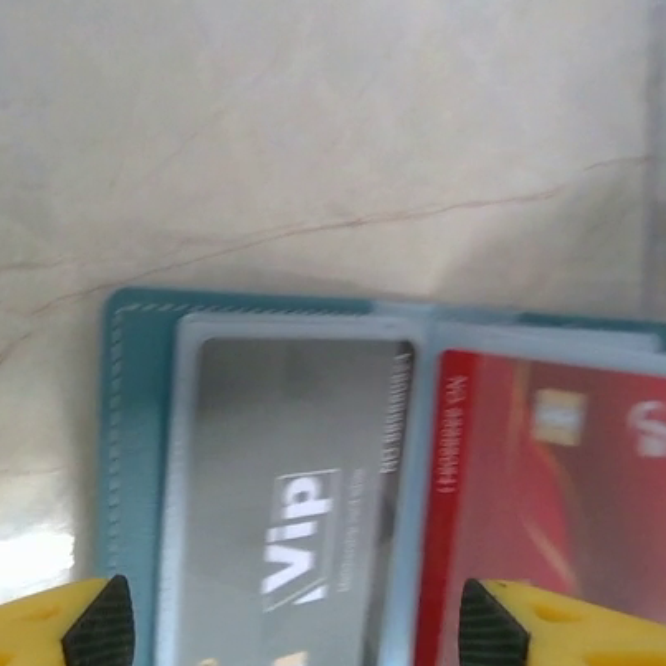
(1) if the hand moves 5.5 cm straight ahead, does it still fall short of the red credit card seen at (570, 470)
Solution: Nope
(2) Where is the red credit card left-right relative to the gripper fingers, and how far? Tell me briefly.
Solution: 5.6 cm right, approximately.
